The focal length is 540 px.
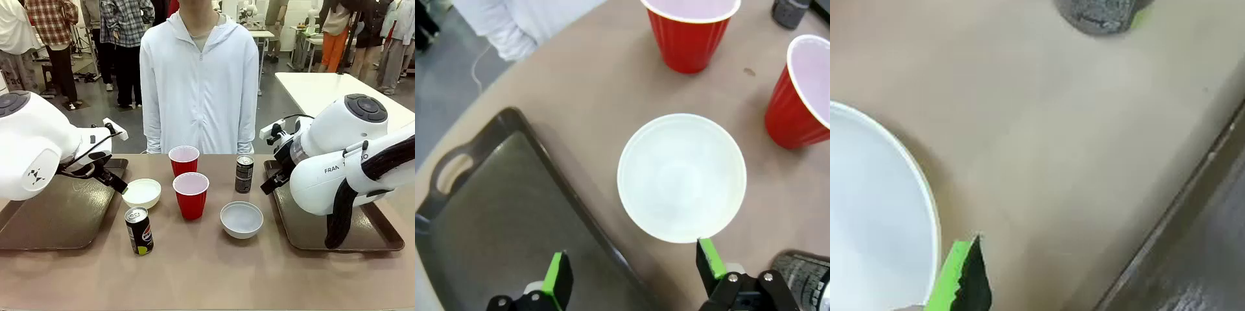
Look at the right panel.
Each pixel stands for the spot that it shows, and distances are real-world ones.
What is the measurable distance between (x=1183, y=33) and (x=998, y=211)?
0.12m

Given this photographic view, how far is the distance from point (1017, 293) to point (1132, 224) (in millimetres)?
63

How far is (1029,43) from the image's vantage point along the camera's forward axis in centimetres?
25.3

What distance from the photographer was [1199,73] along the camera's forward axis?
0.25 meters

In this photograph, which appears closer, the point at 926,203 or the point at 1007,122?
the point at 926,203

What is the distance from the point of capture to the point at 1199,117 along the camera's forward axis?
0.816 ft

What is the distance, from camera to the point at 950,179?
25.1 cm

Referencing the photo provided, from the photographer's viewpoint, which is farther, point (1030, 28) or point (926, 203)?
point (1030, 28)

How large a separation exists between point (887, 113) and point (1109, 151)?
0.11 m

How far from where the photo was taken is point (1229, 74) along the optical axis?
249 mm

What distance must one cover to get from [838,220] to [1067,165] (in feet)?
0.38

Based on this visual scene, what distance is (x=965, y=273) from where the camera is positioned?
0.407ft

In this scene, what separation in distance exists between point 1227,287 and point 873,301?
17.0 centimetres

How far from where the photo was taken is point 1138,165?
248mm

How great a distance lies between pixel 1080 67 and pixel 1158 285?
0.359ft

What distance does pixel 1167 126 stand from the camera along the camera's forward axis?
0.25 meters

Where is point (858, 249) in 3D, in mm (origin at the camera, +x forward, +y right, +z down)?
(250, -87, 46)

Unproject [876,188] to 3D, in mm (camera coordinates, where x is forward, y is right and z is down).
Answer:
(251, -78, 17)

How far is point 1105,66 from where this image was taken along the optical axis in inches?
9.91

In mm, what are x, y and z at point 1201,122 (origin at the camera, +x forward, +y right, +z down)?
(249, 78, -15)
